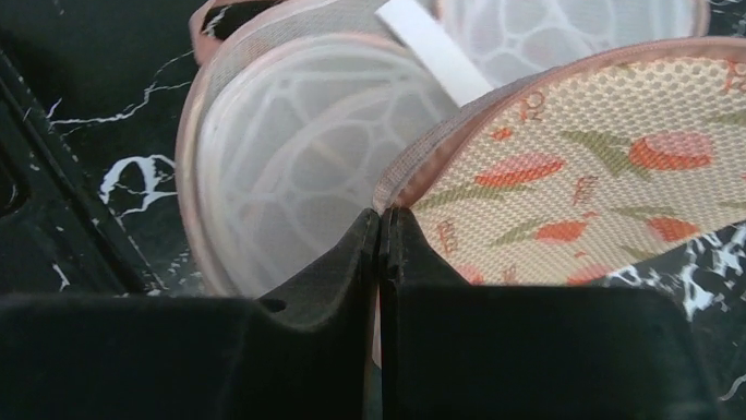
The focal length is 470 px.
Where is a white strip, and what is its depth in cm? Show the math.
Position in the image: (431, 50)
Endpoints: (420, 63), (448, 37)
Apparent size = sqrt((448 - 420)**2 + (63 - 37)**2) = 38 px
Physical size ~ 2.1 cm
Depth = focal length * physical size / apparent size = 470 * 2.1 / 38 = 26.0 cm
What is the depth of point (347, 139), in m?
0.24
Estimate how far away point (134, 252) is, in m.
0.22
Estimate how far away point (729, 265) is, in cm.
29.6
